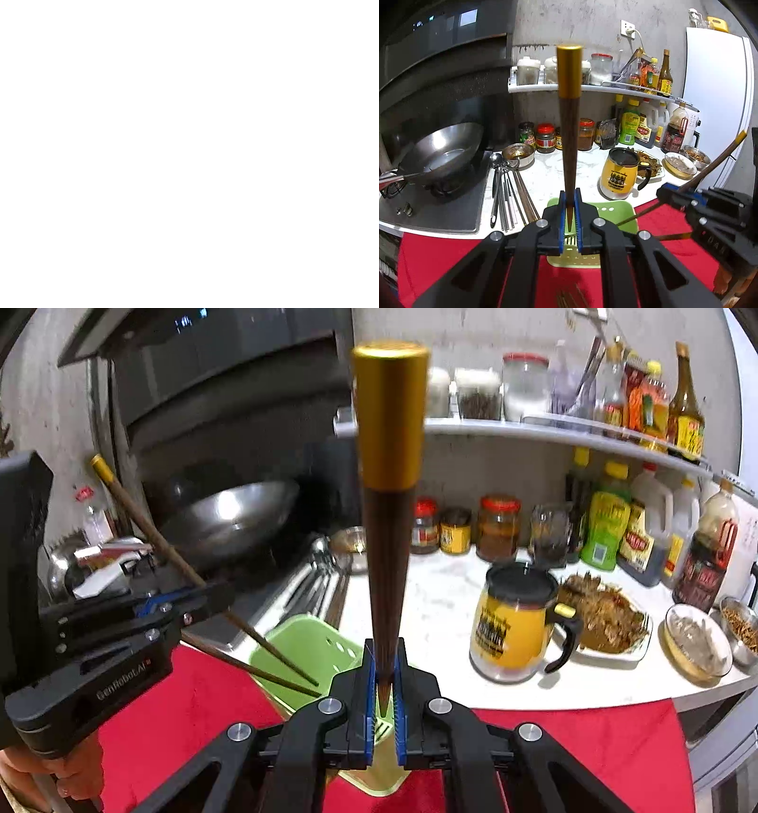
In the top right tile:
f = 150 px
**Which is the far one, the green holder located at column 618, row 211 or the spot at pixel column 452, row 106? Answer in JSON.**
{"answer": "spot at pixel column 452, row 106"}

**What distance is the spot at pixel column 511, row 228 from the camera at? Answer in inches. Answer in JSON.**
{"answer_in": 12.1}

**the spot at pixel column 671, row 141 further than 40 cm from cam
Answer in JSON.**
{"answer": true}

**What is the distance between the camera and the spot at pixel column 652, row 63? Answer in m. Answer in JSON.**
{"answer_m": 0.490}

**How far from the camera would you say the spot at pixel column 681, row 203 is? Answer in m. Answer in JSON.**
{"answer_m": 0.104}

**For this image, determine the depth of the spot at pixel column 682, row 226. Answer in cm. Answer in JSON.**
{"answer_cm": 29.7}

